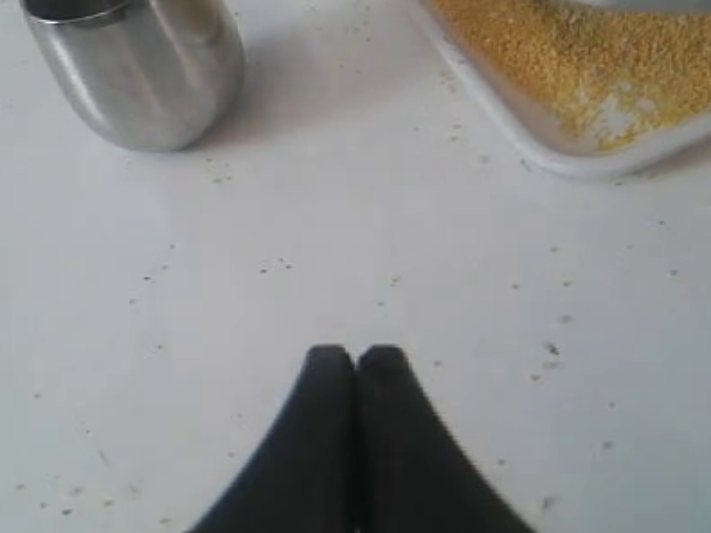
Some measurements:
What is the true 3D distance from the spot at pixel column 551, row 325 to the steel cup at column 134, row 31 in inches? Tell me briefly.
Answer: Close to 7.0 in.
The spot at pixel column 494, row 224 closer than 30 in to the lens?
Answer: yes
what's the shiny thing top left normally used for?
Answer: holding drinks or other contents
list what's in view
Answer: metal cup, white tray of yellow-brown grains, part of a grey object, scattered crumbs, white surface, dark gripper fingers
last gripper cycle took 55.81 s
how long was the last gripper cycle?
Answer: 55.81 s
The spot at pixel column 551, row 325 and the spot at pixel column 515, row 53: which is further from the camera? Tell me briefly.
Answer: The spot at pixel column 515, row 53, by depth.
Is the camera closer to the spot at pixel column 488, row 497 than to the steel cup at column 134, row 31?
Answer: yes
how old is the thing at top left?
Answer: Can't tell its age from a photo.
